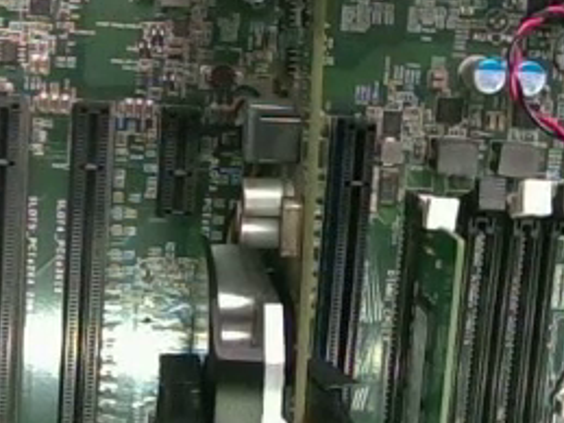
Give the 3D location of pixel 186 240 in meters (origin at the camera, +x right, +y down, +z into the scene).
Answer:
(-0.023, 0.007, 0.209)

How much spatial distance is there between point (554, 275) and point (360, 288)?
49 mm

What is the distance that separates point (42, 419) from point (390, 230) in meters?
0.10

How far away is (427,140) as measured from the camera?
21.1cm

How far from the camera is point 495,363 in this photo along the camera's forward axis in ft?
0.73

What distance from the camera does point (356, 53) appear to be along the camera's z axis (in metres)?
0.20

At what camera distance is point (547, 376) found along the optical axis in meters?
0.23

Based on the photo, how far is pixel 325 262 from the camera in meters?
0.21

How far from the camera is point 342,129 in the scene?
20.3 centimetres

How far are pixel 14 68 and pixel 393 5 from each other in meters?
0.09

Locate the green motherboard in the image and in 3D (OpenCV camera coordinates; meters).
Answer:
(57, 11), at (-0.053, -0.047, 0.194)

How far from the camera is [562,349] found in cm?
22.5

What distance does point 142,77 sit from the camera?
20.0 centimetres

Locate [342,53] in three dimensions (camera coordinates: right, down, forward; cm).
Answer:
(1.5, -3.8, 20.5)

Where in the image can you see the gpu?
[244, 297]
